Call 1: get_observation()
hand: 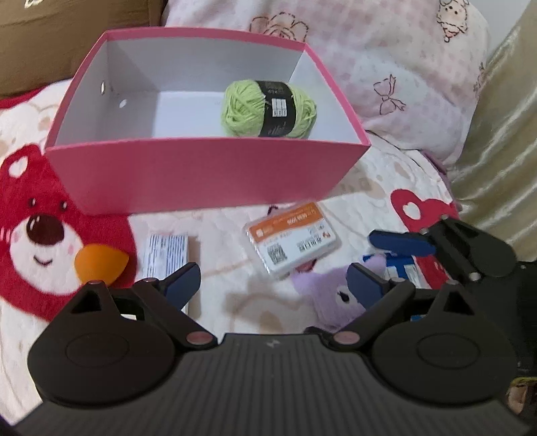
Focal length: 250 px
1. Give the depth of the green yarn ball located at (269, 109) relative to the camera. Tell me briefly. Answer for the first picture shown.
The green yarn ball located at (269, 109) sits about 273 mm away.
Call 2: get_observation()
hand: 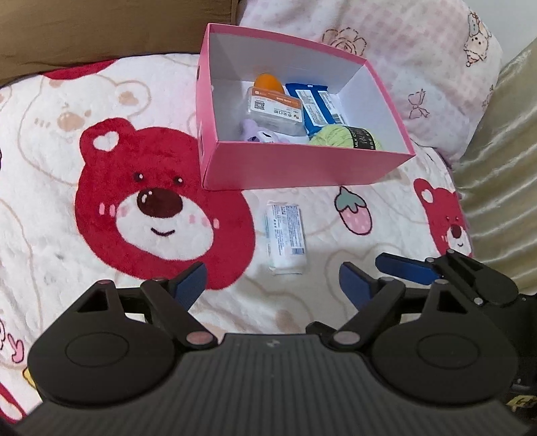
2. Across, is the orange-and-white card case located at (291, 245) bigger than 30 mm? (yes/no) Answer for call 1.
yes
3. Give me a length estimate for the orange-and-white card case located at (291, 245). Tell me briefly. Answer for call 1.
Roughly 92 mm.
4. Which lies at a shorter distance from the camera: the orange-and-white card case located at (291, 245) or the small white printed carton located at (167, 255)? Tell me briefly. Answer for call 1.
That's the small white printed carton.
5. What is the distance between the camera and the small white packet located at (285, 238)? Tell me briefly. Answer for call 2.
The depth is 299 mm.
